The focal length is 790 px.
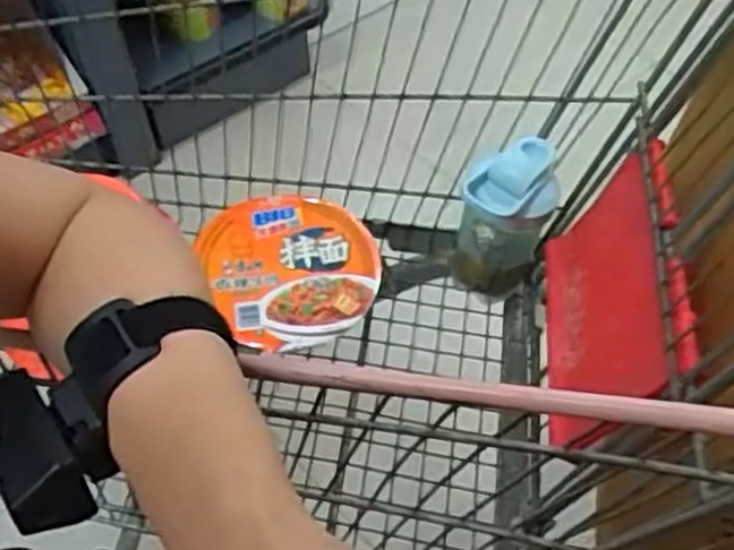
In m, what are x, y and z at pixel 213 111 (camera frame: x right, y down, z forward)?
(-0.144, -0.154, 0.743)

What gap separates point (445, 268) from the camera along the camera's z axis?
87.0cm

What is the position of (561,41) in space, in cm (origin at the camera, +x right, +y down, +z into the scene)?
(16.6, -20.0, 67.4)

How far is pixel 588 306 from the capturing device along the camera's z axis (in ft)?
2.053

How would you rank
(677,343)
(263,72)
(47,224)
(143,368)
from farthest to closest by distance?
(263,72) > (677,343) > (47,224) > (143,368)

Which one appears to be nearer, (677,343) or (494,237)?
(677,343)

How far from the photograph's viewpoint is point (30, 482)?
299 millimetres

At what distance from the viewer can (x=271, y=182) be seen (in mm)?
807

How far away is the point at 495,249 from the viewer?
30.45 inches

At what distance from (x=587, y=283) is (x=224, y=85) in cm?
36.7

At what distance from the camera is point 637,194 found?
2.011 ft

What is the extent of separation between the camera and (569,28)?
2.180 ft

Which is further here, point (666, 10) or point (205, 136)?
point (205, 136)

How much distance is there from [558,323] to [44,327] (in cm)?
43.3

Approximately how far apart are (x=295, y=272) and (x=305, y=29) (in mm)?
226

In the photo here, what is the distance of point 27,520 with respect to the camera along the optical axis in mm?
303

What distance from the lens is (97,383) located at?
1.019 feet

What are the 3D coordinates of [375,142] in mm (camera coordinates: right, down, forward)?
(8, -130, 770)

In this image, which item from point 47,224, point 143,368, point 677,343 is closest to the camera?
point 143,368

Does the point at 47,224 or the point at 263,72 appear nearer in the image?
the point at 47,224

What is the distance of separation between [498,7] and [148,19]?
0.296 meters

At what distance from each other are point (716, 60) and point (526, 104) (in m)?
0.185
